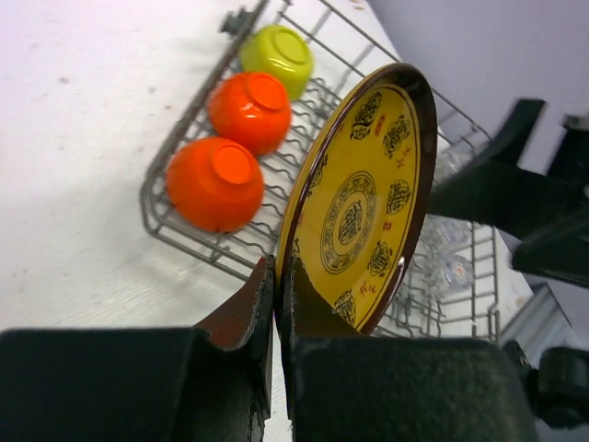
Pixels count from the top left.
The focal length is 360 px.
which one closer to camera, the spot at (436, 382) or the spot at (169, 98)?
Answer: the spot at (436, 382)
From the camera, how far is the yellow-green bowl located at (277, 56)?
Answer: approximately 476 mm
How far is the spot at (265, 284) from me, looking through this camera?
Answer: approximately 121 mm
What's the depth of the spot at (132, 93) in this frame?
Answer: approximately 415 mm
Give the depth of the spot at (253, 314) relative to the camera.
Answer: approximately 92 mm
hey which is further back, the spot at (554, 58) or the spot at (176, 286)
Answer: the spot at (554, 58)
